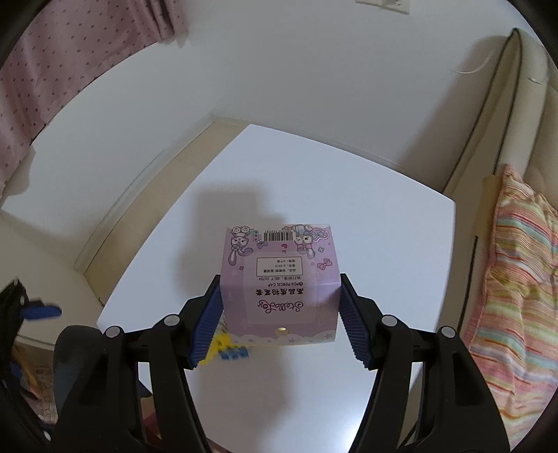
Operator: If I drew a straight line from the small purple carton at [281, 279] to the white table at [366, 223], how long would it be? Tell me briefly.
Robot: roughly 15.7 centimeters
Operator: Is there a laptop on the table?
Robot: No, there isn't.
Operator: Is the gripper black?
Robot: Yes, it's black.
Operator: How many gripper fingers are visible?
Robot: There are two gripper fingers.
